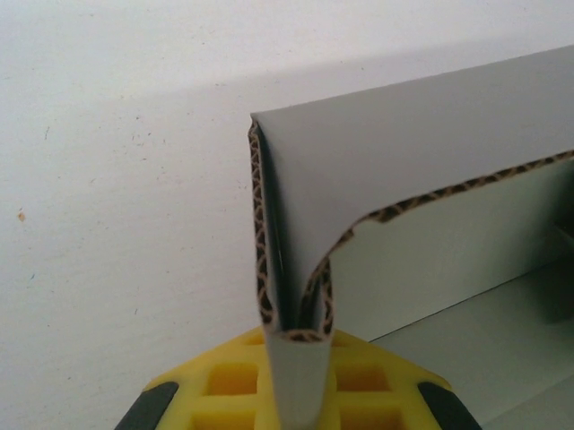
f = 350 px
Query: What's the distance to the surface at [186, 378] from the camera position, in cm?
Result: 6.5
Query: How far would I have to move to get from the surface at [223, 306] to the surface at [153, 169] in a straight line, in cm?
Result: 6.3
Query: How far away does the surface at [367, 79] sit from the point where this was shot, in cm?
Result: 17.8
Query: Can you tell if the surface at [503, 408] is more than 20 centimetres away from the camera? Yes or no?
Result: no
